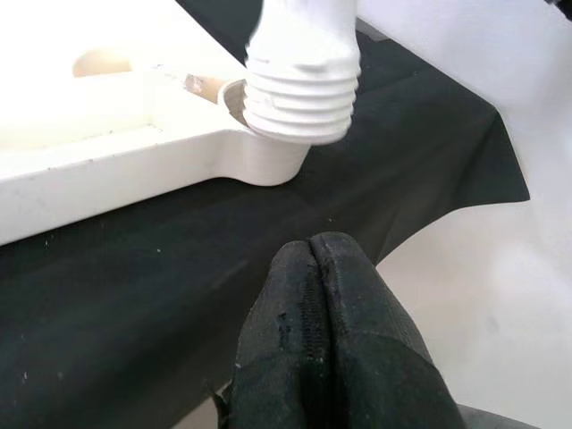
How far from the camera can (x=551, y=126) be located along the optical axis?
356 mm

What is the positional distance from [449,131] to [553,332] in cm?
32.0

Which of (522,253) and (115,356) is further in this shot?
(522,253)

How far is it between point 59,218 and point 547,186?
436mm

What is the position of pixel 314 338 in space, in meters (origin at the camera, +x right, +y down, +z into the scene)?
(0.004, 0.021, 0.060)

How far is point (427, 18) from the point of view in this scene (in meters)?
0.397

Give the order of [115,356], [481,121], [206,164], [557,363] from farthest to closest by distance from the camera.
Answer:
[557,363]
[481,121]
[206,164]
[115,356]

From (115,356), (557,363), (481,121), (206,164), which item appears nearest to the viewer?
(115,356)

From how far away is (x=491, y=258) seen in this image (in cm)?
46.1

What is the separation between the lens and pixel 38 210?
16.6 centimetres

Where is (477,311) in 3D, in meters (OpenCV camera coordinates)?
(0.268, 0.139, 0.514)

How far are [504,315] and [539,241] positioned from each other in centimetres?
13.1

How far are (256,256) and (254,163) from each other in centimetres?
5.4

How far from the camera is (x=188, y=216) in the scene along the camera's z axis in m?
0.204

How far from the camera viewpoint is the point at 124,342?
16.1 cm

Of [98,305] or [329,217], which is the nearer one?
[98,305]

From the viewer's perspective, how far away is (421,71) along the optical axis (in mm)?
375

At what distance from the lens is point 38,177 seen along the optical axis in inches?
5.96

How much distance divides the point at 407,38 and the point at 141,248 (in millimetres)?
387

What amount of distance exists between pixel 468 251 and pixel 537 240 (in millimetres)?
83

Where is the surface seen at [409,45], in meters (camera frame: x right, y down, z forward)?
(0.141, -0.197, 0.422)

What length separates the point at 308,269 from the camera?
0.076 m

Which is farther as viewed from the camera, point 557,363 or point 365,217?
point 557,363
